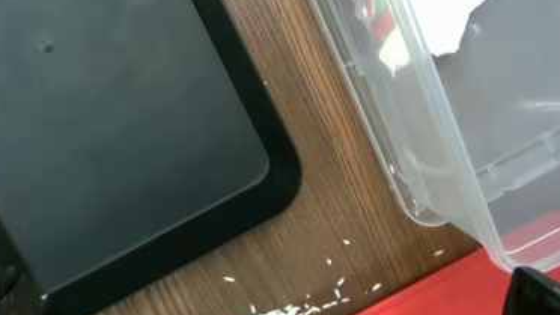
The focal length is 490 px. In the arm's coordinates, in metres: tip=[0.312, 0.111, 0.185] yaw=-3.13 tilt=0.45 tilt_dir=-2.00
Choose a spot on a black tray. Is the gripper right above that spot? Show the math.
Black tray: at (45, 44)
Going straight down, the gripper lands at: (202, 160)
Gap right in the image ≈ -0.085 m
Gap up in the image ≈ 0.066 m
Image right, in the arm's axes = (cos(yaw), sin(yaw)) = (cos(-3.13), sin(-3.13)) = (-1.000, -0.012)
Image up, in the arm's axes = (-sin(yaw), cos(yaw)) = (0.012, -1.000)
Move = gap right × image right + gap up × image up = -0.085 × (-1.000, -0.012) + 0.066 × (0.012, -1.000) = (0.086, -0.065) m
Goal = tip + move = (0.312, 0.111) + (0.086, -0.065) = (0.398, 0.046) m
Length of the move = √(0.086² + (-0.065)²) = 0.108 m
Lined up (within 0.02 m)? 0.108 ≥ 0.02, so no
